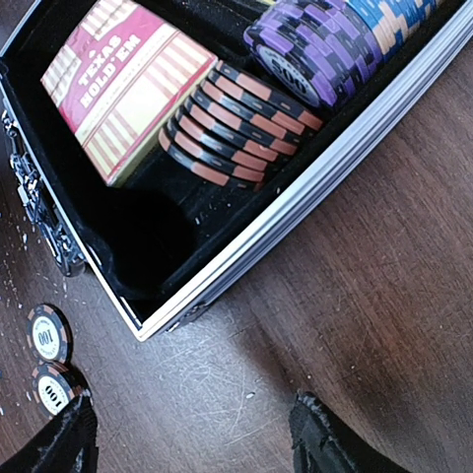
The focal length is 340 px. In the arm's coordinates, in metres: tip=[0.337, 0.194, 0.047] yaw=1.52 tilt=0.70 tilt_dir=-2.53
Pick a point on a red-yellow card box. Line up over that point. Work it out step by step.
Red-yellow card box: at (126, 84)
Where the gripper would land: (235, 379)
Gap right in the picture ≈ -0.031 m
Gap up in the picture ≈ 0.120 m
Picture right, in the arm's axes = (cos(yaw), sin(yaw)) = (cos(1.52), sin(1.52)) = (0.051, 0.999)
Picture up, in the arm's axes = (-sin(yaw), cos(yaw)) = (-0.999, 0.051)
Move = gap right × picture right + gap up × picture up = -0.031 × (0.051, 0.999) + 0.120 × (-0.999, 0.051) = (-0.121, -0.025) m
Target = tip + move = (0.337, 0.194) + (-0.121, -0.025) = (0.216, 0.169) m
Distance to move = √((-0.121)² + (-0.025)²) = 0.124 m
Lined up already (within 0.02 m)? 0.124 ≥ 0.02, so no
